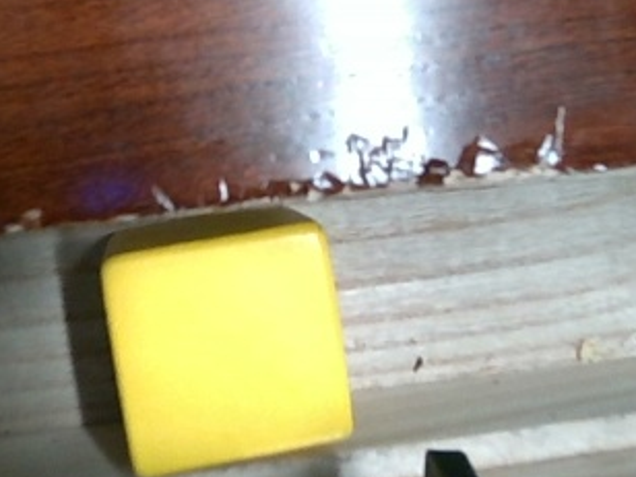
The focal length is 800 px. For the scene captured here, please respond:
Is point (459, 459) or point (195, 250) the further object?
point (195, 250)

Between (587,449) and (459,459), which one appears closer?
(459,459)

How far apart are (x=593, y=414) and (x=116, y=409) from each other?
12.4cm

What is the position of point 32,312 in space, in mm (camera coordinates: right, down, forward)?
(-77, 20, 211)

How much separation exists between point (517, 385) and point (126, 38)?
0.155 metres

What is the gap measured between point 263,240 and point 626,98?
0.249ft

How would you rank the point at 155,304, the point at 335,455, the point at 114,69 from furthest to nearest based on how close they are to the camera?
the point at 335,455 > the point at 155,304 > the point at 114,69

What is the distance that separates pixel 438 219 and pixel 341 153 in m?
0.102

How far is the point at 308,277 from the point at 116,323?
42mm

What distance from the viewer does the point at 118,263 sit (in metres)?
0.166

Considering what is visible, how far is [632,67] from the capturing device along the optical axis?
144mm

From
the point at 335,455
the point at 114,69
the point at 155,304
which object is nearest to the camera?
the point at 114,69

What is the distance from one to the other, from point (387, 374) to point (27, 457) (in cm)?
10.0

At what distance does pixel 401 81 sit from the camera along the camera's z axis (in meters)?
0.136

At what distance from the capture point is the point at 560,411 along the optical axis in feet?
0.701

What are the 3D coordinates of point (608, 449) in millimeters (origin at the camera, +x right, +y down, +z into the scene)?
(71, 52, 208)

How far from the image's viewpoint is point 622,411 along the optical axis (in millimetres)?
212

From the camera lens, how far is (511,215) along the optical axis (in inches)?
9.31

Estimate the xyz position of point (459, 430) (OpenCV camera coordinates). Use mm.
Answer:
(34, 47, 205)

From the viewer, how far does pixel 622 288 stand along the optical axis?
0.246 m

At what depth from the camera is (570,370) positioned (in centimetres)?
24.0

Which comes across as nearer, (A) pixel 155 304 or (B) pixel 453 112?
(B) pixel 453 112

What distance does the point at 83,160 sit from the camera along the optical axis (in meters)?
0.126
